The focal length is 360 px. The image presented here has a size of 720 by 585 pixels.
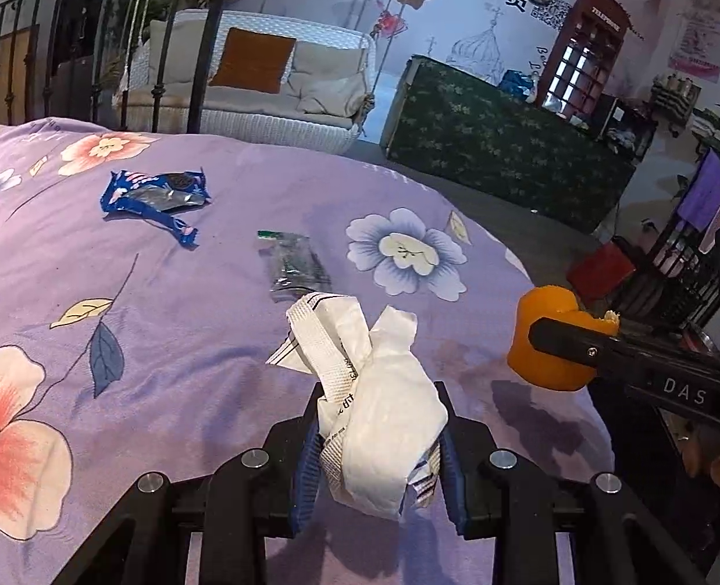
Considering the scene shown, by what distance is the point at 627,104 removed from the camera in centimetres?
203.9

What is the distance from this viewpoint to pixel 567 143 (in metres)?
2.084

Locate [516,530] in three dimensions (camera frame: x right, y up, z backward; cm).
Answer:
(2.9, -4.4, -5.1)

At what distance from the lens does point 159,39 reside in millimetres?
1201

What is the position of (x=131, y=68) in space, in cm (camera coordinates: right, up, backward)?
(-105.0, 101.5, -113.3)

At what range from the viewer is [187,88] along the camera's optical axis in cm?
132.9

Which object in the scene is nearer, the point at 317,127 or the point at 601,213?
the point at 317,127

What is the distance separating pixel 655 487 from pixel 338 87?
169.0 centimetres

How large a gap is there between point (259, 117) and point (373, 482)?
4.619ft

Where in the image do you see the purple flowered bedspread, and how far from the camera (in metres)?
[89,261], 0.246 metres

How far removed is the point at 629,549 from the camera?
3.9cm

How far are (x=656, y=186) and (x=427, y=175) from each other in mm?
1837

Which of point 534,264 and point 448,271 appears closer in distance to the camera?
point 448,271

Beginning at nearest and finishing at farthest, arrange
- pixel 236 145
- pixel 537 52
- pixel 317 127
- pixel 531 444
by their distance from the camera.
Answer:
pixel 531 444
pixel 236 145
pixel 317 127
pixel 537 52

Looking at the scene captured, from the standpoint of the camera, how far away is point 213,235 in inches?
12.77

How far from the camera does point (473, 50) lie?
6.813ft

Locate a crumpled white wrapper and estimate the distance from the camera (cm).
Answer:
(381, 406), 10.0 cm

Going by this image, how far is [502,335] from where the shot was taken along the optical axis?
32.0 cm

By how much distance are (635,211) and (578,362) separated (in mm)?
2935
